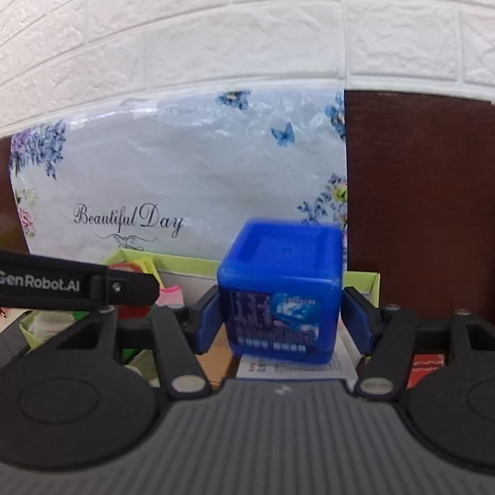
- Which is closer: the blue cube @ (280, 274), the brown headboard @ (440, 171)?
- the blue cube
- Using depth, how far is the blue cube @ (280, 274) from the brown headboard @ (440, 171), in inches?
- 7.0in
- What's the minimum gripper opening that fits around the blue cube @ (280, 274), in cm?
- 5.0cm
